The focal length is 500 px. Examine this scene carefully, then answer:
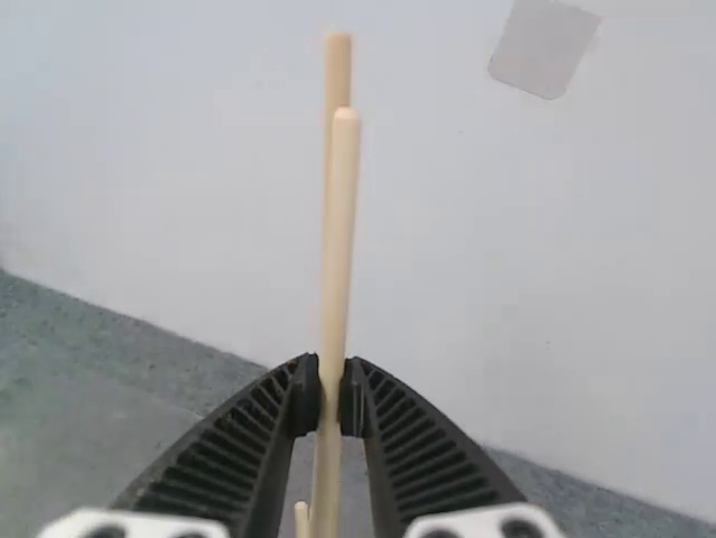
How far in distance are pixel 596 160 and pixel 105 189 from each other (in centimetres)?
44.9

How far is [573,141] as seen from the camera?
37.4 centimetres

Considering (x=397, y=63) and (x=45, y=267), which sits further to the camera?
(x=45, y=267)

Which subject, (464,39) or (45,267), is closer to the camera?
(464,39)

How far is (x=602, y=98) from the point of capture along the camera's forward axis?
0.356 m

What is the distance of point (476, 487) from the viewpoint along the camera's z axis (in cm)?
8.5

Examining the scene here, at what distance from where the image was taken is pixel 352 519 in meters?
0.413

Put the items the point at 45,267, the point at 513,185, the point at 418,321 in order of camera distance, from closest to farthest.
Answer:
the point at 513,185 → the point at 418,321 → the point at 45,267

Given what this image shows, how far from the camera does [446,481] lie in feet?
0.284

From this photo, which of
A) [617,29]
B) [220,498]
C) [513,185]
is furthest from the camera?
[513,185]

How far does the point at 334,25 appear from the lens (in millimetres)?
379

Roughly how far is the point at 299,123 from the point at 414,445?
0.367 metres

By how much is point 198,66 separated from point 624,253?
0.378m

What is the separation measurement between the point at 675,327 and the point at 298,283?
0.335m

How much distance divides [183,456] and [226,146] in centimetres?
39.7

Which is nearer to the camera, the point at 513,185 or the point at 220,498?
the point at 220,498

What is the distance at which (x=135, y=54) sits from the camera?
0.431 m

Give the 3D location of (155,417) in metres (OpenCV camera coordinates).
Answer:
(-0.184, 0.135, 0.463)

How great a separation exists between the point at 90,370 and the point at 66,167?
0.661ft

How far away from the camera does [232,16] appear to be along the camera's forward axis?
39.5 cm

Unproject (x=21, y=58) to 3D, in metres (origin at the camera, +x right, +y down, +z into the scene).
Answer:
(-0.305, -0.191, 0.462)

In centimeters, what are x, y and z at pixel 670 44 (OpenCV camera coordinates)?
(20.6, -14.8, 33.0)

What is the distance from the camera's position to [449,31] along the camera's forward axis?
0.362m
